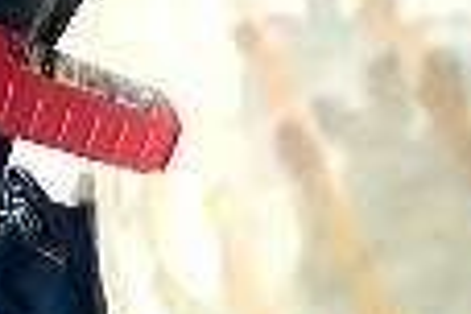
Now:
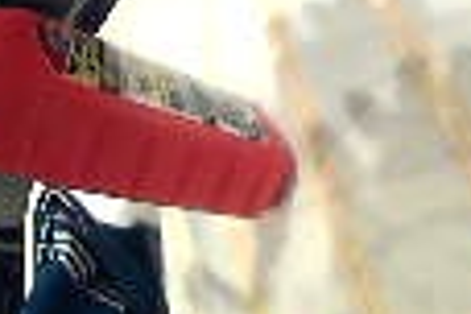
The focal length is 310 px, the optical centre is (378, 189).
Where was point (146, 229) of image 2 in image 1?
[86, 207]
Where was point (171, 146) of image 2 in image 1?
[84, 110]
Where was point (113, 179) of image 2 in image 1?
[48, 132]
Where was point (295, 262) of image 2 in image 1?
[178, 204]
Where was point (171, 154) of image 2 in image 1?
[84, 116]
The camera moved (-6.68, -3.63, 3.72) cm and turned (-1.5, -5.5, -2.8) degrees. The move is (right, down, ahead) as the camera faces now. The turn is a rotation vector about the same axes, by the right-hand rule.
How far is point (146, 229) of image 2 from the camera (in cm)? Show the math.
In image 1: (86, 207)
Lens distortion: too large to triangulate
Depth ≈ 21.7 cm
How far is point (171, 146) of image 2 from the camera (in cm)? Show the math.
In image 1: (84, 110)
Lens distortion: too large to triangulate
Depth ≈ 9.4 cm
